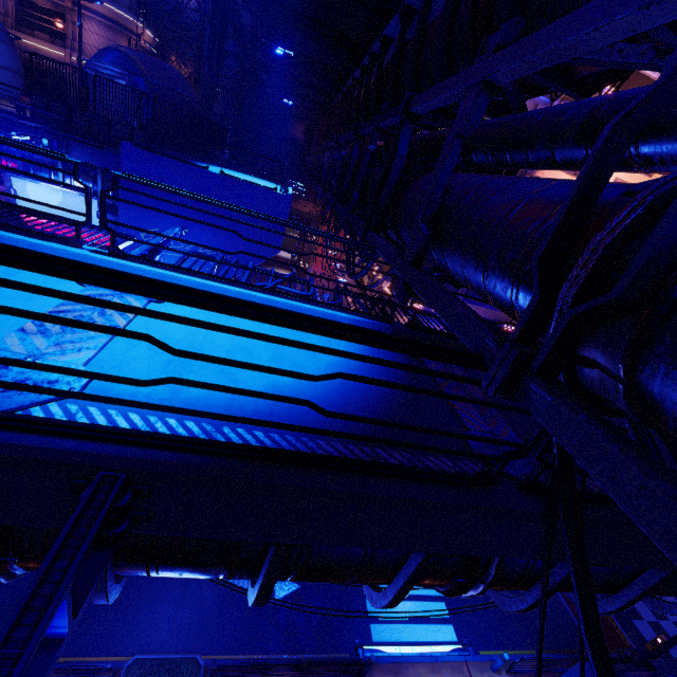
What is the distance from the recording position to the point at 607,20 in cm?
207

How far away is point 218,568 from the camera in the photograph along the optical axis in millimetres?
3400

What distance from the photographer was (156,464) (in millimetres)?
2365

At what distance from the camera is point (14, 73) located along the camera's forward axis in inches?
884

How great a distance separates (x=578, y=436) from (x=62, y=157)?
650 centimetres

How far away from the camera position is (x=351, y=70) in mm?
13570

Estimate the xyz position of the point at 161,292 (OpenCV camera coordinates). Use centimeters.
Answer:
(-102, -27, 195)

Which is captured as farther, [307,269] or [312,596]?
[307,269]

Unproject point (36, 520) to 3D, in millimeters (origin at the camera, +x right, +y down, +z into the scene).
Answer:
(-2121, 1281, 2377)

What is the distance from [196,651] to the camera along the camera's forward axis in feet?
37.2

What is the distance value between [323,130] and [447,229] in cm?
2571

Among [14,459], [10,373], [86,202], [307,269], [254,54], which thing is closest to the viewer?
[14,459]

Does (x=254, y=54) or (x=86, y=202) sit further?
(x=254, y=54)

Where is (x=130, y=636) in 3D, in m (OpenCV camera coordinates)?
(-6.86, 9.82, 11.16)

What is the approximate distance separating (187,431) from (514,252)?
124 inches

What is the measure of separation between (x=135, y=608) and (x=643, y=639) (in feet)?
75.7

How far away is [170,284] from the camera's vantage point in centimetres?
199

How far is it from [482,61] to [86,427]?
4.89 metres

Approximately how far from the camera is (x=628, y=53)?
2.87 meters

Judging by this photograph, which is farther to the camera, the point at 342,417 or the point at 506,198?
the point at 506,198

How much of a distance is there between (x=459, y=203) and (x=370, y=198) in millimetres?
4384

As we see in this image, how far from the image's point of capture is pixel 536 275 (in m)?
2.20

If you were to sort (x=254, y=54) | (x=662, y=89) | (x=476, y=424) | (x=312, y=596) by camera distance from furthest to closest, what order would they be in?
(x=254, y=54) > (x=312, y=596) > (x=476, y=424) > (x=662, y=89)
